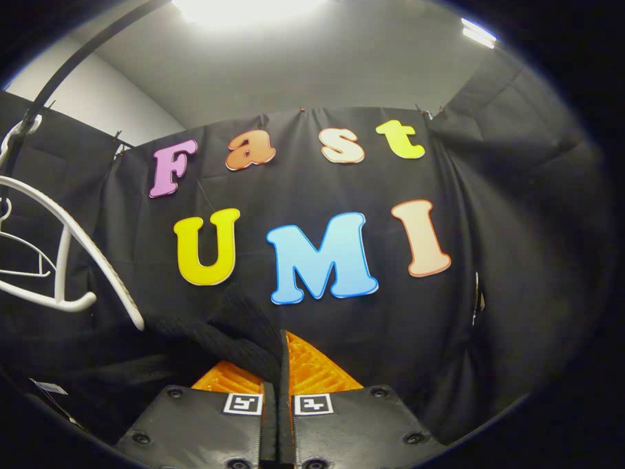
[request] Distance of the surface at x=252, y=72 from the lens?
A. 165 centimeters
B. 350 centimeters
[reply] A. 165 centimeters
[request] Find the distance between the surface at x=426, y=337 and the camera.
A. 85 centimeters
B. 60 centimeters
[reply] B. 60 centimeters
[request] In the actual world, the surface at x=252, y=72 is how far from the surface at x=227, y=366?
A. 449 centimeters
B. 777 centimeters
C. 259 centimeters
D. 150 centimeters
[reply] C. 259 centimeters
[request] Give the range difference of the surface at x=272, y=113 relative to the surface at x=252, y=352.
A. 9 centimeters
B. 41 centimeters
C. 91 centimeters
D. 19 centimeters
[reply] C. 91 centimeters
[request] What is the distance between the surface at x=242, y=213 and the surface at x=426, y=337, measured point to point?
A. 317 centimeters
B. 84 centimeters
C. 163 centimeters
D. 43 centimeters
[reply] B. 84 centimeters
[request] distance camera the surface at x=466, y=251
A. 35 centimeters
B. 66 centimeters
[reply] B. 66 centimeters
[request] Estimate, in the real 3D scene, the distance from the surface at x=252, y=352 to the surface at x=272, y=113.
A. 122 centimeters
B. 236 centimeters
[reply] A. 122 centimeters
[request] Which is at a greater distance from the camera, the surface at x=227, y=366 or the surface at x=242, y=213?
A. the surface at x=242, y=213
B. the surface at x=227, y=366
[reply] A. the surface at x=242, y=213
